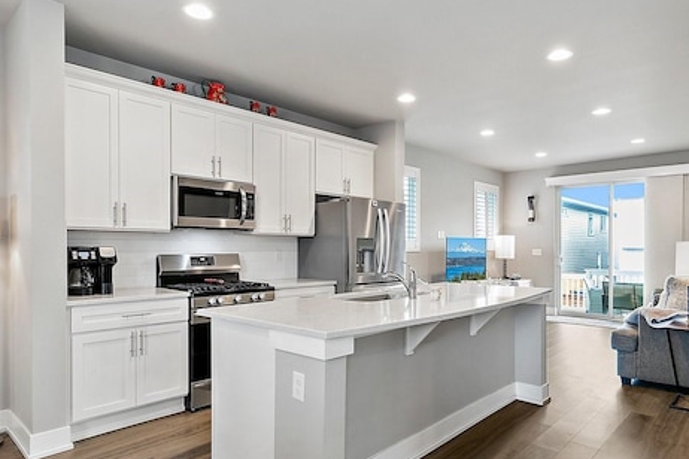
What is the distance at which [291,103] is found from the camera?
16.3 feet

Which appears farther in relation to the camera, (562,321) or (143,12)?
(562,321)

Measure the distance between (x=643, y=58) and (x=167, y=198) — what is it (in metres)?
3.81

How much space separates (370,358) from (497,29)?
7.56 ft

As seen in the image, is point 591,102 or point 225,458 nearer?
point 225,458

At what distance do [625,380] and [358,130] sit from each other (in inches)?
153

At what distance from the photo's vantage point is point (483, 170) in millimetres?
8231

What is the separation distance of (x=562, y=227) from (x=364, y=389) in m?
6.77

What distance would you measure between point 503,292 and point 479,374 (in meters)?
0.62

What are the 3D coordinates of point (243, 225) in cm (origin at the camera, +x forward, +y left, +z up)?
(428, 86, 2)

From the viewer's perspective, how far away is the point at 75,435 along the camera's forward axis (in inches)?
123

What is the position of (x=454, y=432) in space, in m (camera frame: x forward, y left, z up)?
(2.97, -0.71, -1.31)

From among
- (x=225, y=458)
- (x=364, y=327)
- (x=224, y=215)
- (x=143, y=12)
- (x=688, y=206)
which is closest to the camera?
(x=364, y=327)

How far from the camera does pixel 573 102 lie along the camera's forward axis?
184 inches

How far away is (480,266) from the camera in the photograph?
768 cm

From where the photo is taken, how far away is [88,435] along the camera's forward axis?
317cm

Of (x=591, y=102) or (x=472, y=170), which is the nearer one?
(x=591, y=102)

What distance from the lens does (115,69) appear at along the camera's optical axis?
395 centimetres

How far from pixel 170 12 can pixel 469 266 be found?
5.64m

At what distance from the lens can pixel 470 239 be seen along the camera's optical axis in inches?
298

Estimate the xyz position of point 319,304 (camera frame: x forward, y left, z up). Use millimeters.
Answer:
(2712, 132, -428)

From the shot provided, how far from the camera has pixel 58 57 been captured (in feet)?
10.3

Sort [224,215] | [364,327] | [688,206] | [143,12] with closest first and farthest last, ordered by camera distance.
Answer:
[364,327] → [143,12] → [224,215] → [688,206]
